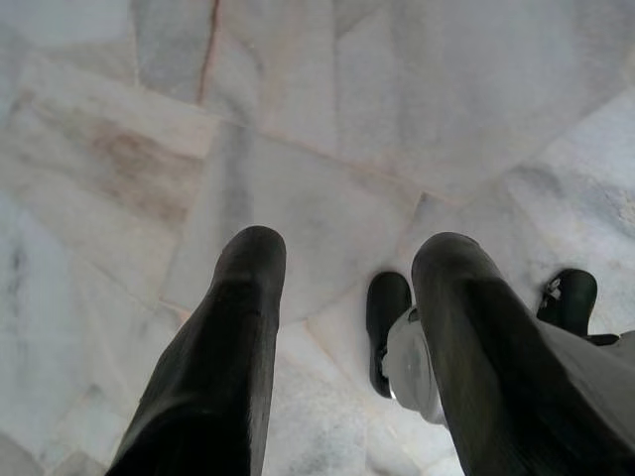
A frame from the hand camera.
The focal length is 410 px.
Q1. From where this photo was taken, how far away is the spot at x=32, y=285?
(A) 669 millimeters
(B) 373 millimeters
A1. (A) 669 millimeters

Q2. Find the distance between the spot at x=294, y=43 and the spot at x=223, y=221.
(A) 94 millimeters
(B) 206 millimeters
(C) 305 millimeters
(D) 139 millimeters
A2. (C) 305 millimeters

Q3. I need to know if the spot at x=586, y=323 is closer than 470 millimeters to the camera.
(A) No
(B) Yes
A3. (A) No

Q4. Work out how far the spot at x=294, y=43 is from the camera's viewpoint.
(A) 295 millimeters
(B) 637 millimeters
A4. (B) 637 millimeters

Q5. The spot at x=383, y=52 — depth?
(A) 312 millimeters
(B) 633 millimeters
A5. (B) 633 millimeters

Q6. Distance of the spot at x=22, y=450 from the lens?
(A) 2427 millimeters
(B) 359 millimeters
(C) 679 millimeters
(D) 1284 millimeters
A6. (C) 679 millimeters

Q7. What depth would a depth sensor at the camera report for the spot at x=223, y=221?
(A) 302 millimeters
(B) 140 millimeters
(C) 64 millimeters
(D) 654 millimeters
A7. (D) 654 millimeters

